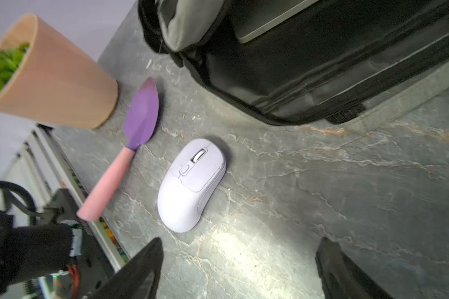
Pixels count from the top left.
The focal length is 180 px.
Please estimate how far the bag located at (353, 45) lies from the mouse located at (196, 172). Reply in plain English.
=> The mouse located at (196, 172) lies at a distance from the bag located at (353, 45) of about 0.199 m.
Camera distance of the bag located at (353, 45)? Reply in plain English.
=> The bag located at (353, 45) appears at a camera distance of 0.173 m.
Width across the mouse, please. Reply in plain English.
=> In reality, the mouse is 0.056 m wide.
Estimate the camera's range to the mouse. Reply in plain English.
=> The mouse is at a depth of 0.195 m.
